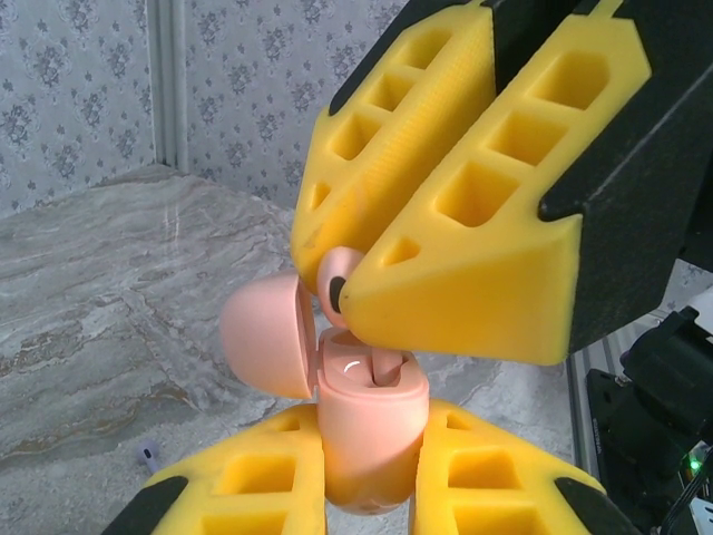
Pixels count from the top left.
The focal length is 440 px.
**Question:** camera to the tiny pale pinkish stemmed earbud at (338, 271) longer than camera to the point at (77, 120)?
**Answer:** no

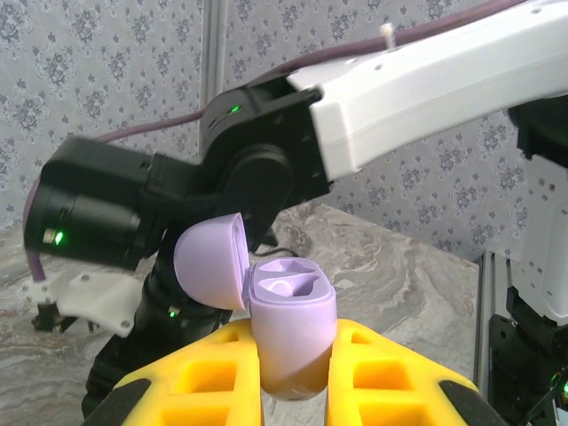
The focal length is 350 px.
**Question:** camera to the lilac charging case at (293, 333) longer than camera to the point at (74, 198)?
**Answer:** no

